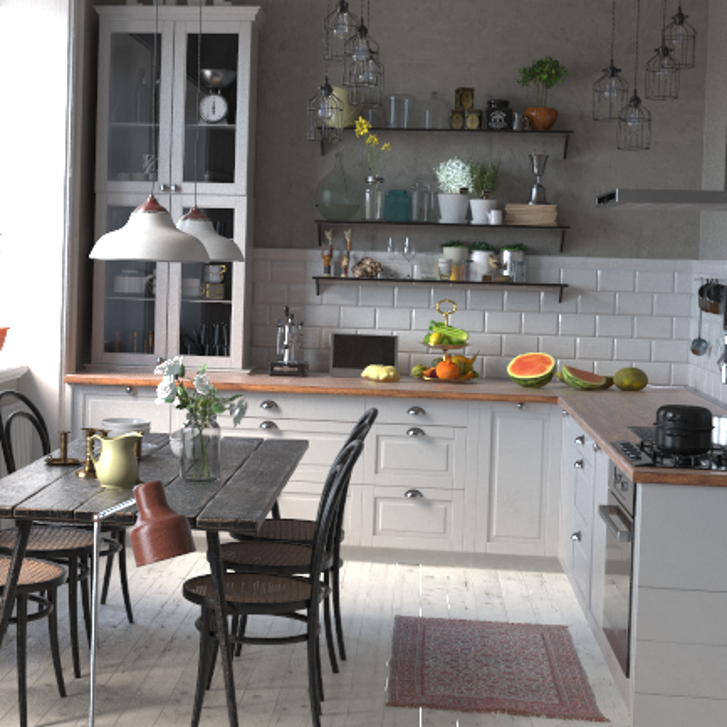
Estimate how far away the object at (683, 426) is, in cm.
474.7
